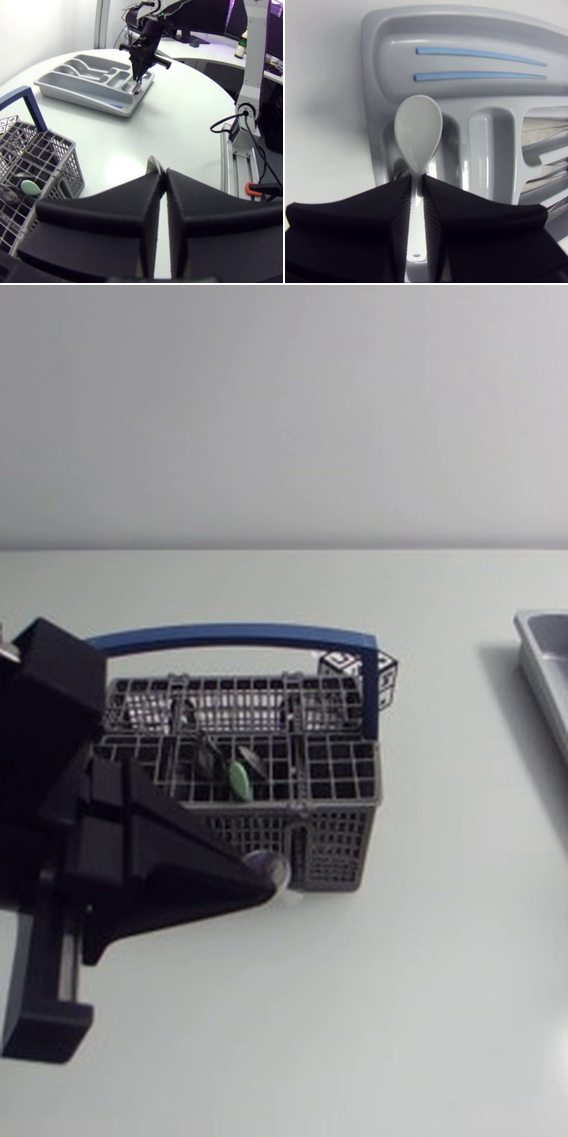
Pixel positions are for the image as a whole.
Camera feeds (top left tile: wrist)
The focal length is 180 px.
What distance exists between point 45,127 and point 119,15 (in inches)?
56.44

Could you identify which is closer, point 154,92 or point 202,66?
point 154,92

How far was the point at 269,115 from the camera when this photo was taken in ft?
5.25

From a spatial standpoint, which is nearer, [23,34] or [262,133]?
[23,34]

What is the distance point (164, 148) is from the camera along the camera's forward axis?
0.43 metres

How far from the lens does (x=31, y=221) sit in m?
0.17

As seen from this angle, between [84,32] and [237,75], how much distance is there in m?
1.74

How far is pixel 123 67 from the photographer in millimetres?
662

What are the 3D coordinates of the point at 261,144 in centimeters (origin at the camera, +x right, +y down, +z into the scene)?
(124.4, 5.0, 156.2)

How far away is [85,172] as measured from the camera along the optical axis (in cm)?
36.2

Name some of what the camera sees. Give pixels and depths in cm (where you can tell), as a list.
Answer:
- thin metal utensil (155,164)
- basket (13,169): 21.2 cm

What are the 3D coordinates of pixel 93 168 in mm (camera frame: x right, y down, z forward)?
(-104, 59, 371)

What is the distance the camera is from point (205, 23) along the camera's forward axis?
3.732 ft

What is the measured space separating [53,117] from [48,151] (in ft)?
0.90

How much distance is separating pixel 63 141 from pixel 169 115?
346 mm

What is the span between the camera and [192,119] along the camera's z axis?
1.711 feet

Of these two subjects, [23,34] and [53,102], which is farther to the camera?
[23,34]

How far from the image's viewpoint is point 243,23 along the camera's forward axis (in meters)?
1.16
